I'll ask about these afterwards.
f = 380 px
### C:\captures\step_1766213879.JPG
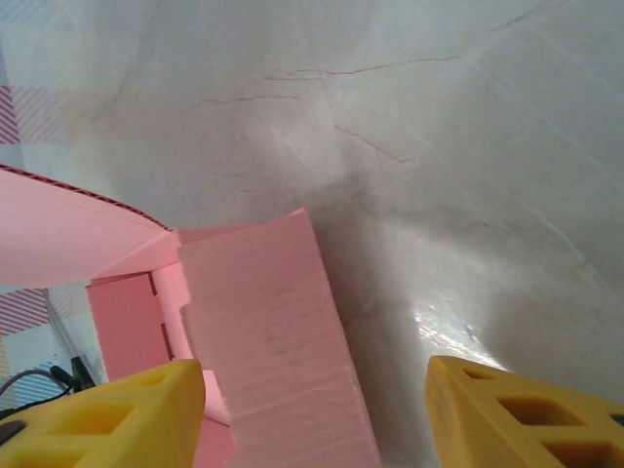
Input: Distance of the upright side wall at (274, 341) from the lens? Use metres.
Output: Approximately 0.108 m
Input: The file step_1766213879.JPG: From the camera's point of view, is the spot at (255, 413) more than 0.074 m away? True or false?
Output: True
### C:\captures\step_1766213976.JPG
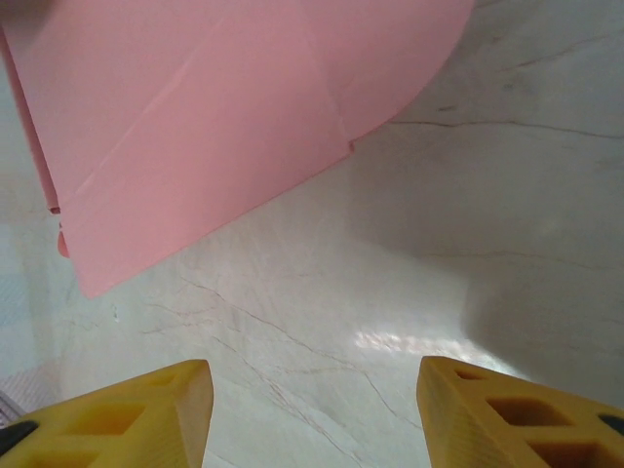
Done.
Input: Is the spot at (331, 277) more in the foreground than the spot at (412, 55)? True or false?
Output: False
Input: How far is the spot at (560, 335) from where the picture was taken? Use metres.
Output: Approximately 0.088 m
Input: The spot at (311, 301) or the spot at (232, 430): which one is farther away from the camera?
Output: The spot at (232, 430)
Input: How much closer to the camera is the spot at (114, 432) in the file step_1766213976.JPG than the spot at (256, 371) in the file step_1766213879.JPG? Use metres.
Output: 0.033 m
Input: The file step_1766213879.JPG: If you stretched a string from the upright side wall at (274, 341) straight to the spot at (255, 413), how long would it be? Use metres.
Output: Approximately 0.020 m
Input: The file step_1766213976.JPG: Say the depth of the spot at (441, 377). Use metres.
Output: Approximately 0.078 m
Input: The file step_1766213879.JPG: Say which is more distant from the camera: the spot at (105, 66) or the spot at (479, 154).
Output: The spot at (105, 66)
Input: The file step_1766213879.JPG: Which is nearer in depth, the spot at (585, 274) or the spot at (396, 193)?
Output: The spot at (585, 274)
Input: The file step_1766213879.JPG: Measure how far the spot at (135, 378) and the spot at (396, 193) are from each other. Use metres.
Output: Approximately 0.080 m
